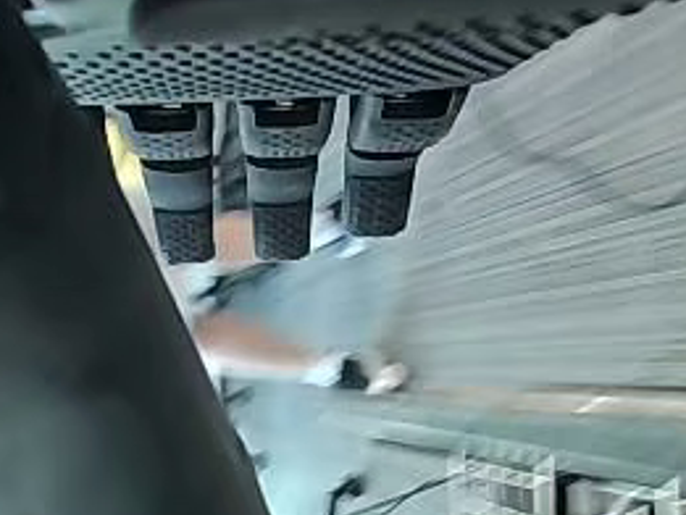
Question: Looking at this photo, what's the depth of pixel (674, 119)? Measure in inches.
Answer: The camera is 44.0 in from pixel (674, 119).

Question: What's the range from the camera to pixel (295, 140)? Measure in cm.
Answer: It's 14.0 cm away.

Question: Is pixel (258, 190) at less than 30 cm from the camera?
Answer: yep

